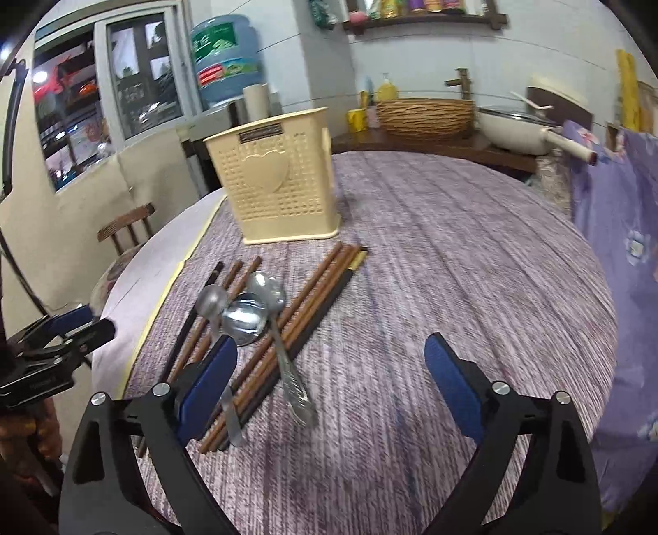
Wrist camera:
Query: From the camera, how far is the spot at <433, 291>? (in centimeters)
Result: It's 21.4 cm away.
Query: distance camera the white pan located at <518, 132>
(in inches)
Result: About 18.9 in from the camera.
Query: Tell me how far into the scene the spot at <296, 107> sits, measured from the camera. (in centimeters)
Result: It's roughly 87.7 cm from the lens.
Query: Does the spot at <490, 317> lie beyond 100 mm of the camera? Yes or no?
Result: Yes.
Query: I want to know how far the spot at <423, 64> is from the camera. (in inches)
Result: It's roughly 32.0 in from the lens.
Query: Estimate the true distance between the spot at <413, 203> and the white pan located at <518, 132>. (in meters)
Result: approx 0.501 m
